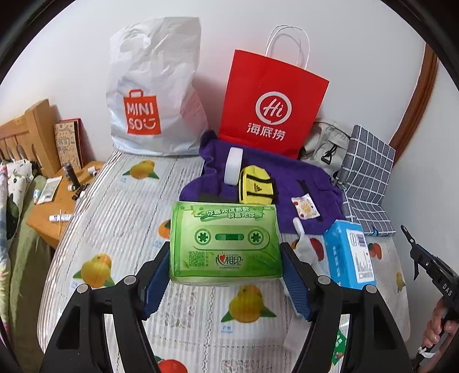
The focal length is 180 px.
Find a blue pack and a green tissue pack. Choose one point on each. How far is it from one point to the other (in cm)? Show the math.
Blue pack: at (348, 255), depth: about 25.7 cm
Green tissue pack: at (225, 242), depth: about 10.2 cm
Difference in the image plane: about 23.8 cm
Depth difference = 25.7 - 10.2 = 15.5 cm
Total distance = sqrt(difference in the image plane^2 + depth difference^2) = sqrt(23.8^2 + 15.5^2) = 28.4 cm
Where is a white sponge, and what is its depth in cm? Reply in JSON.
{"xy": [233, 166], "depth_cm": 34.5}
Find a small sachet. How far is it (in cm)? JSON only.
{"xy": [305, 207], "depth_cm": 38.3}
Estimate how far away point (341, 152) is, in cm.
42.1
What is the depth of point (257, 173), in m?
0.386
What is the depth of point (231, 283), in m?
0.096
